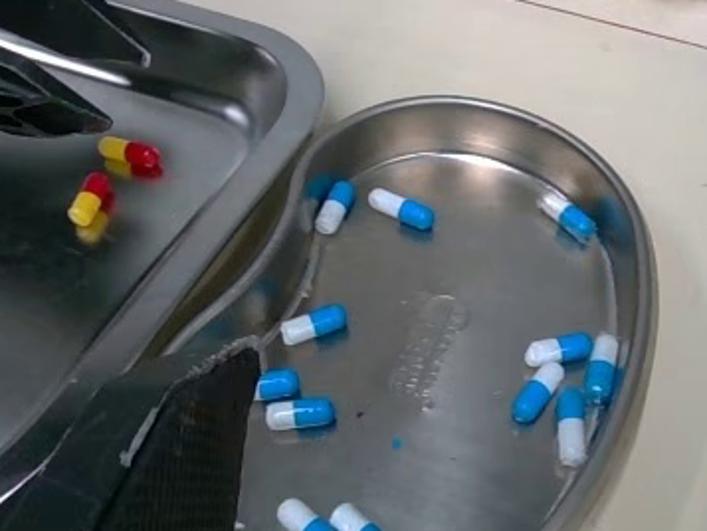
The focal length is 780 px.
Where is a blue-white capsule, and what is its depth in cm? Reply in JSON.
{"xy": [412, 214], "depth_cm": 24.9}
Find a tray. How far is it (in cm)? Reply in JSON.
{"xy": [480, 504], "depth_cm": 19.3}
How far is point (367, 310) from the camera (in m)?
0.23
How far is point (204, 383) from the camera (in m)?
0.08
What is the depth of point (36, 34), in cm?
27.6
